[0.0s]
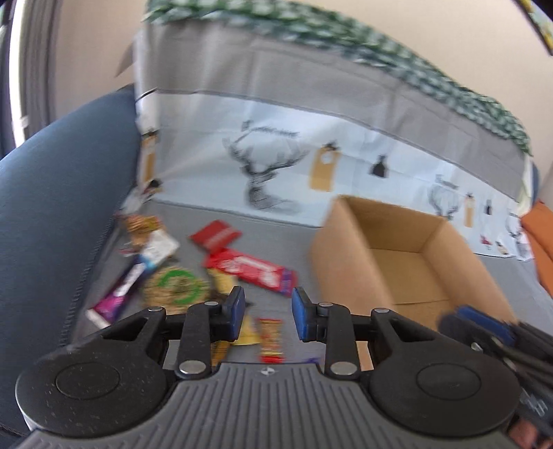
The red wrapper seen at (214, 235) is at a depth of 42 cm.
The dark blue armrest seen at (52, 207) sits 20 cm from the camera.
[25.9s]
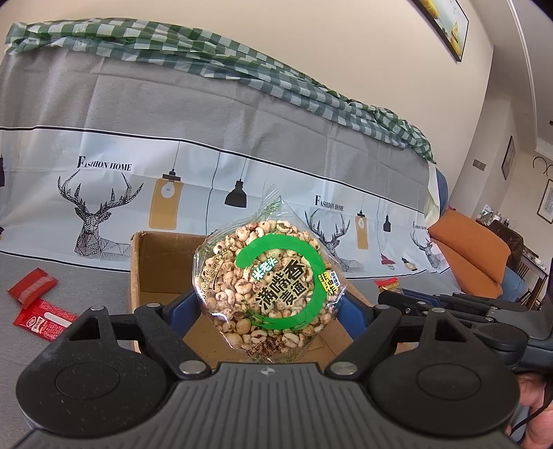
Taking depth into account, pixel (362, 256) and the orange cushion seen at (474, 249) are 68 cm apart.
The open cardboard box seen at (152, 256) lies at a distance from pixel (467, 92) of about 201 cm.
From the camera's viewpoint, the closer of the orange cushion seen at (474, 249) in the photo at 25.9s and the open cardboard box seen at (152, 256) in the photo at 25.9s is the open cardboard box.
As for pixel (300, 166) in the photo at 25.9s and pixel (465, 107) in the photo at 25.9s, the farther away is pixel (465, 107) in the photo at 25.9s.
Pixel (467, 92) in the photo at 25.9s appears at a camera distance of 119 cm.
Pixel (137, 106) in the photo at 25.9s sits 44 cm from the camera.
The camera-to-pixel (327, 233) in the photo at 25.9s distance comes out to 74 cm.
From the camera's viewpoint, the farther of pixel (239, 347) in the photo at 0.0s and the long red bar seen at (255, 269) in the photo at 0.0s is the long red bar seen at (255, 269) in the photo at 0.0s.
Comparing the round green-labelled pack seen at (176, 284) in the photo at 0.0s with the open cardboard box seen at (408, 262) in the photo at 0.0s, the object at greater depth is the open cardboard box.
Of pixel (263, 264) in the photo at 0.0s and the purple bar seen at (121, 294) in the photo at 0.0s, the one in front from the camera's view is the purple bar seen at (121, 294) in the photo at 0.0s.
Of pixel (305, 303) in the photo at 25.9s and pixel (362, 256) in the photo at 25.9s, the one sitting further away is pixel (362, 256) in the photo at 25.9s.
